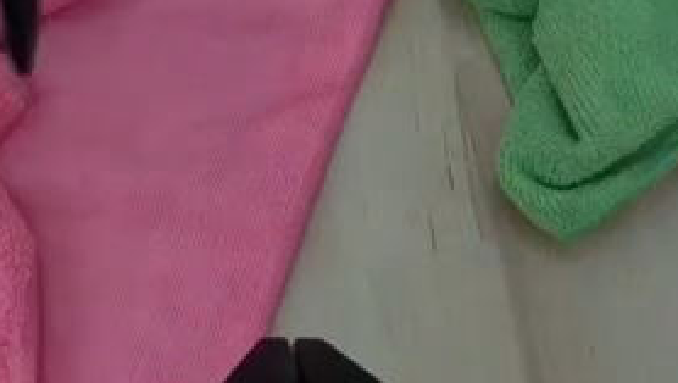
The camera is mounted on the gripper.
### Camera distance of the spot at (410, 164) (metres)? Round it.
Its depth is about 0.31 metres.

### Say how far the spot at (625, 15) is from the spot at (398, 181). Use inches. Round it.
Just about 4 inches.

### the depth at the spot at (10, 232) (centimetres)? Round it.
It's about 30 centimetres away.

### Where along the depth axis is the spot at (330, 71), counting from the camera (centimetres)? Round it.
It's roughly 32 centimetres from the lens.

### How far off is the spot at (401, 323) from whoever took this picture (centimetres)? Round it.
It's roughly 29 centimetres from the lens.

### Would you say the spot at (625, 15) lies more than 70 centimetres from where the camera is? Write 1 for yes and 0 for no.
0

